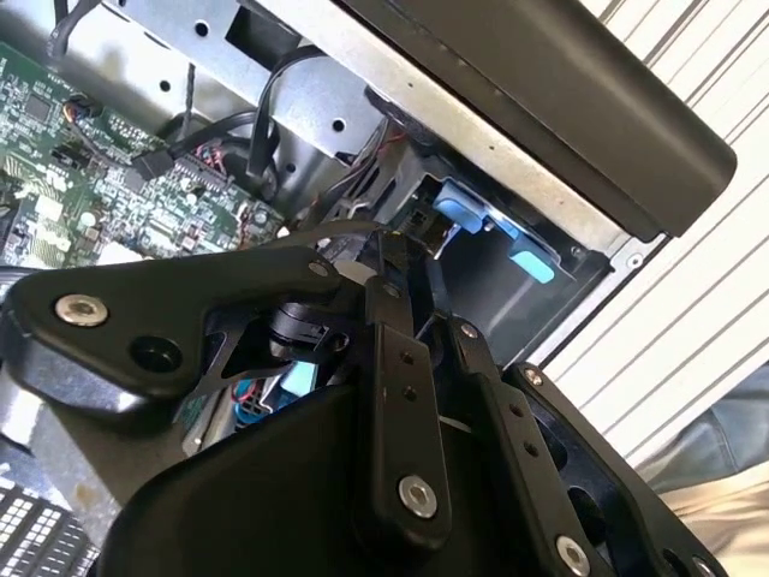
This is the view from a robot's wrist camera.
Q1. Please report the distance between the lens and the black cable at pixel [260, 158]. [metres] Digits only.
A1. 0.207

